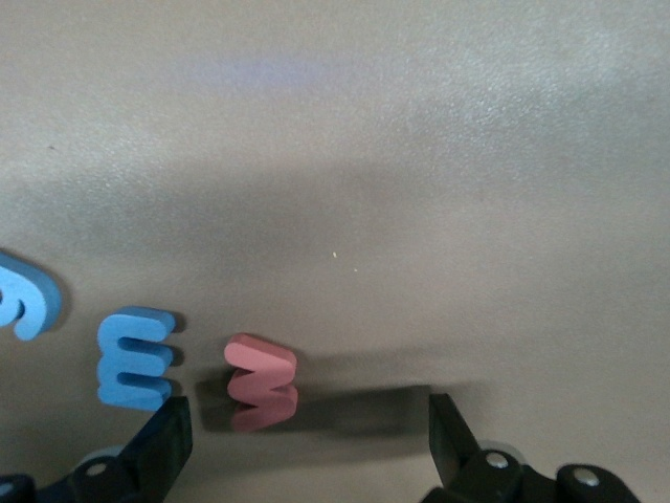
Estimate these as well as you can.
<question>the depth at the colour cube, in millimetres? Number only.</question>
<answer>Not found.</answer>
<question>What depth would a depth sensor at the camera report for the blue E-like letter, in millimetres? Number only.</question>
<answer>142</answer>
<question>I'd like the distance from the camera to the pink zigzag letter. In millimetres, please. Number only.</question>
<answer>144</answer>
